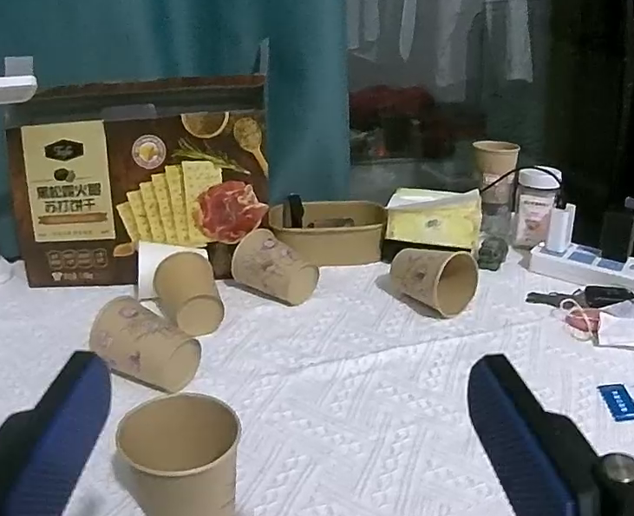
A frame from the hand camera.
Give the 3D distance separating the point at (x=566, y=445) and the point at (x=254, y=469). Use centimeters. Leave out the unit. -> 32.4
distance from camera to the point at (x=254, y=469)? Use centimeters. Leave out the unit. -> 36.9
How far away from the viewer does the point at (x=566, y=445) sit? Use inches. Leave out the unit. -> 3.2
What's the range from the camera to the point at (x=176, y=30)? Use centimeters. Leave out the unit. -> 68.3
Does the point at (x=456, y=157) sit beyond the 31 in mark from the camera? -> Yes.
